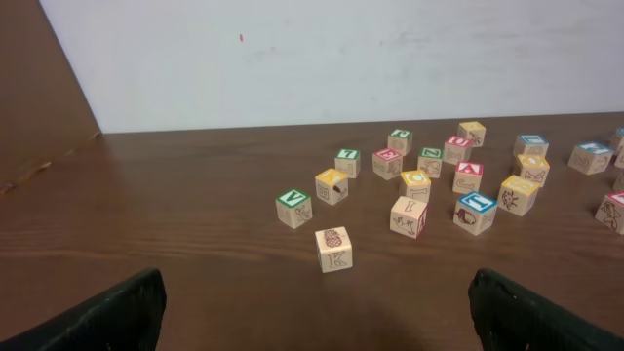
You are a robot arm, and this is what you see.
Q: If the plain wooden cube at (334, 250) marks the destination, how far should the pale yellow block at (414, 189) travel left/right, up/down and forward/back as the camera sees it? Report lengths in centimetres. Positive means right and down and forward. Format: JSON
A: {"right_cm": -9.8, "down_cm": 5.2, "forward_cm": -7.7}
Q: Is the plain wooden cube at (334, 250) over 6 cm wide? Format: JSON
A: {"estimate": false}
